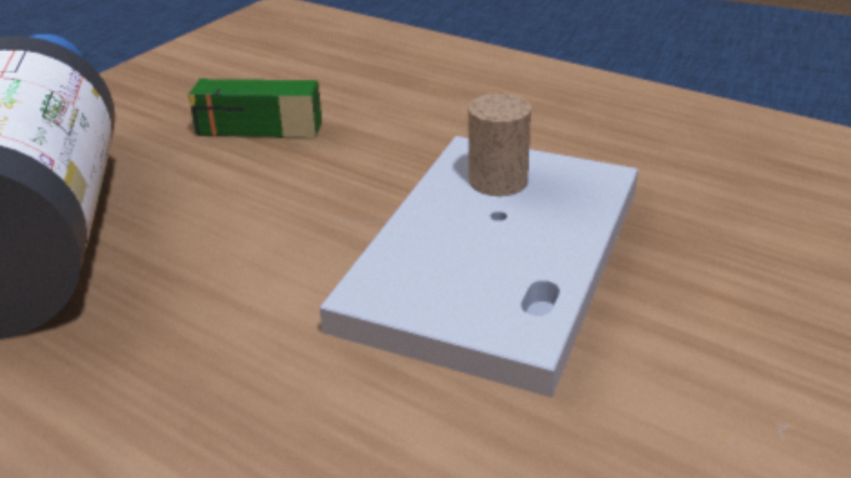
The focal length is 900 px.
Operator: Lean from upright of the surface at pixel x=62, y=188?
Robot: approximately 26 deg
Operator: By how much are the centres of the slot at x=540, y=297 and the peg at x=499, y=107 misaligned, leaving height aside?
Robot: approximately 6.7 cm
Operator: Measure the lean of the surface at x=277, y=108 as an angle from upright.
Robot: approximately 0 deg
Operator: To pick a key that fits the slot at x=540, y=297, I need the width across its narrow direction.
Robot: approximately 1.0 cm
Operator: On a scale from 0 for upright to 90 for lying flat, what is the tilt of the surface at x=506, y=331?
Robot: approximately 90 deg
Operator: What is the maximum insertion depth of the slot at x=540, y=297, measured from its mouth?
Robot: approximately 0.8 cm
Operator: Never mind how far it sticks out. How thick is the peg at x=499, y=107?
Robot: approximately 2.2 cm
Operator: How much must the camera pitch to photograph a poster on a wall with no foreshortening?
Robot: approximately 36 deg
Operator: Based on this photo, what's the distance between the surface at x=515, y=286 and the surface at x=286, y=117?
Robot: approximately 14.3 cm
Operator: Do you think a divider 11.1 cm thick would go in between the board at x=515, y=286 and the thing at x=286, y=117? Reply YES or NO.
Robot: NO
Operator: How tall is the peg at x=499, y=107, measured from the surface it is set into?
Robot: approximately 3.0 cm
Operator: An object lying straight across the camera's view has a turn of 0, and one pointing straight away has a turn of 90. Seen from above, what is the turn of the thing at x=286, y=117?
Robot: approximately 5 deg
